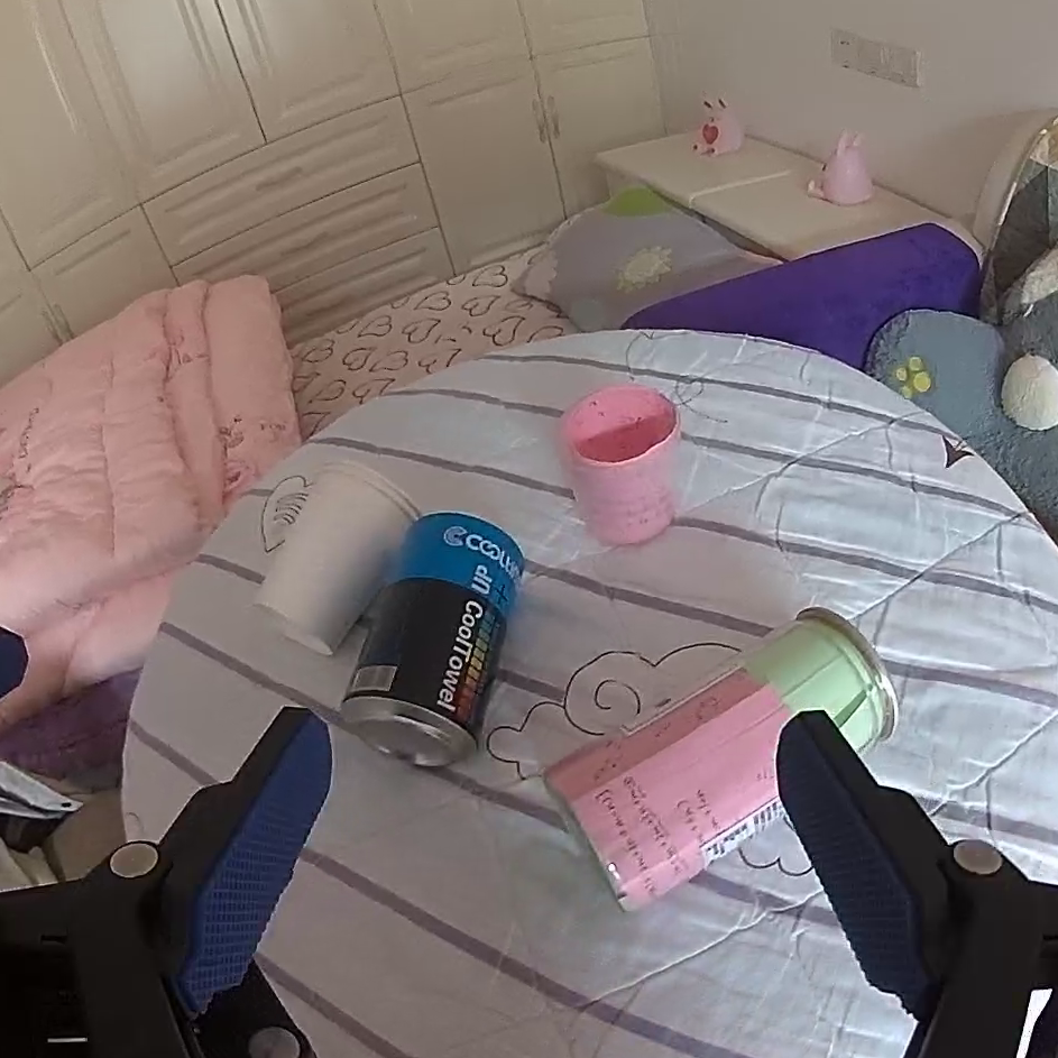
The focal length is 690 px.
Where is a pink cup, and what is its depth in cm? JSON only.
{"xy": [623, 468], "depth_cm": 34.7}
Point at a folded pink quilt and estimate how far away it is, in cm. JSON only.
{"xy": [116, 468], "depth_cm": 90.4}
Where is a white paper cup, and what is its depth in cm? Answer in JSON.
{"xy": [329, 558], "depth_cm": 35.6}
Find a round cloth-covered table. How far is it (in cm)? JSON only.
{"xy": [564, 1006], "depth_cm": 23.0}
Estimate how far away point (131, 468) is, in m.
0.89
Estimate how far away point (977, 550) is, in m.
0.33
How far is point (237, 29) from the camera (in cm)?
132.5
